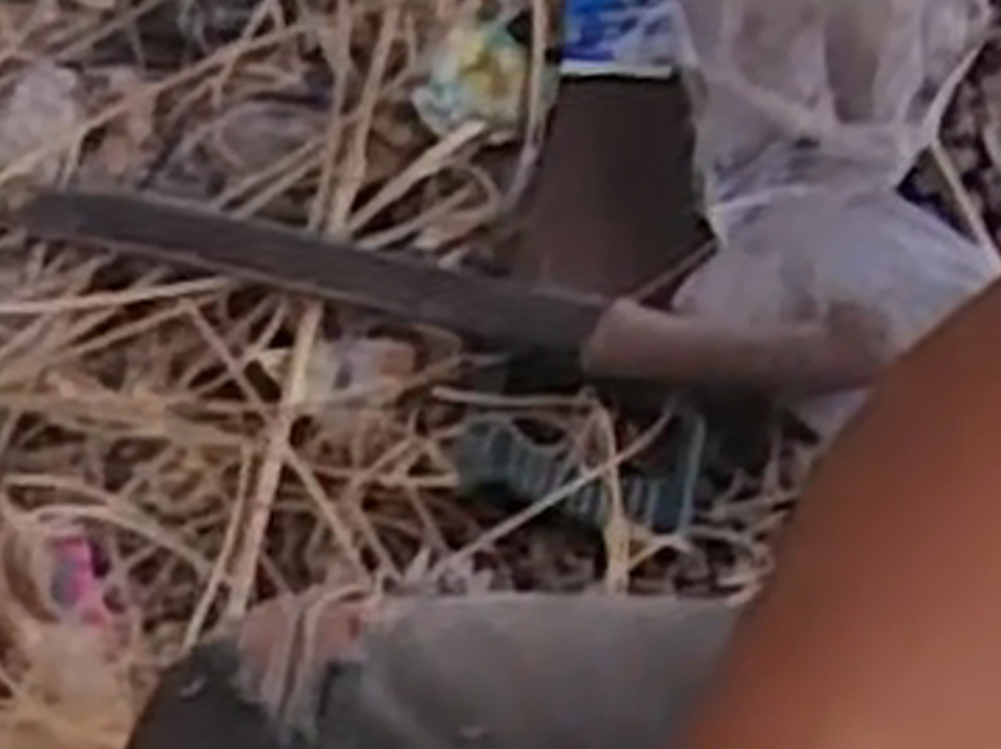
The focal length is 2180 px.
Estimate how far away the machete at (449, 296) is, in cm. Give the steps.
Opposite edges: (21, 220), (860, 388)
True span ≈ 37.6 cm
Apparent span = sqrt((860 - 21)^2 + (388 - 220)^2) = 856 px
Distance = focal length * true span / apparent span = 2180 * 37.6 / 856 = 95.8 cm
